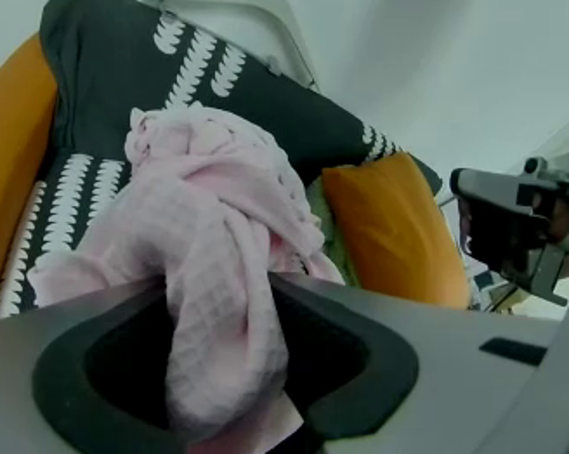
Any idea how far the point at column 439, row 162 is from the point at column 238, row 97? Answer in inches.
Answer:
about 29.8 in
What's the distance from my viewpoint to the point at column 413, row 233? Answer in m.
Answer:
about 0.608 m
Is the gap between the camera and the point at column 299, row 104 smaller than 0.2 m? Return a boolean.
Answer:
false
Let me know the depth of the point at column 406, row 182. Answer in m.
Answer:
about 0.671 m
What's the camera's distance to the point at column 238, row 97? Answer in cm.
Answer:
about 44.0 cm
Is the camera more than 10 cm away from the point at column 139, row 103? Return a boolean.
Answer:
true
